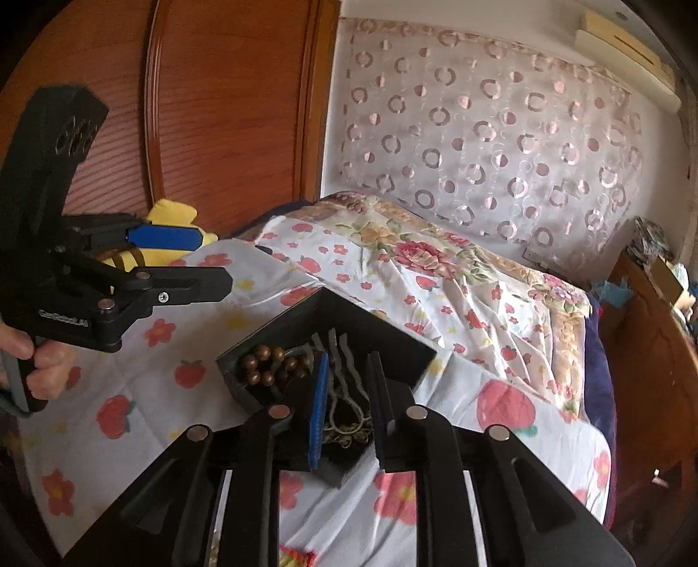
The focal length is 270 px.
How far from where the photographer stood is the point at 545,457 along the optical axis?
179 mm

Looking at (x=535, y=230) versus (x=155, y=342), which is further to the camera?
(x=535, y=230)

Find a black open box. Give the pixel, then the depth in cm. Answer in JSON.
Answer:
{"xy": [392, 331], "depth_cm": 23.0}

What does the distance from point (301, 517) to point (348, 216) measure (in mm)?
1109

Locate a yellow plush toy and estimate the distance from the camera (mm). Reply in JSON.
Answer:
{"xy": [170, 214], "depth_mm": 527}

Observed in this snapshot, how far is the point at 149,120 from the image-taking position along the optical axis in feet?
1.598

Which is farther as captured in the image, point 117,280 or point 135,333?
point 135,333

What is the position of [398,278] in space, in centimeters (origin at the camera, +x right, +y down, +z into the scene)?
(16.0, -4.9, 84.2)

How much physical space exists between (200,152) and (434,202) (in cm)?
162.6

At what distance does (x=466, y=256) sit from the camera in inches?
42.09

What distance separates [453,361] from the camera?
10.95 inches

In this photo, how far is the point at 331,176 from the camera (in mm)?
2176

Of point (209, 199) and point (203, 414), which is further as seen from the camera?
point (209, 199)

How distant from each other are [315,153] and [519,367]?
81.03 inches

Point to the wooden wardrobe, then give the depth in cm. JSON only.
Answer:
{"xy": [227, 109], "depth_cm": 71.0}

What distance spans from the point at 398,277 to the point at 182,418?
0.749 metres

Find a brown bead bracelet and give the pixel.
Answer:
[266,366]

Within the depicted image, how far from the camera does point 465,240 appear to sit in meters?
1.194

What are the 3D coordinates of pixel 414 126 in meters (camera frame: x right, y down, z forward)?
(0.481, -1.204, 1.610)

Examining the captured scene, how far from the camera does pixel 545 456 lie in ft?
0.588

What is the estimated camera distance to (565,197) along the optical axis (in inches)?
50.02
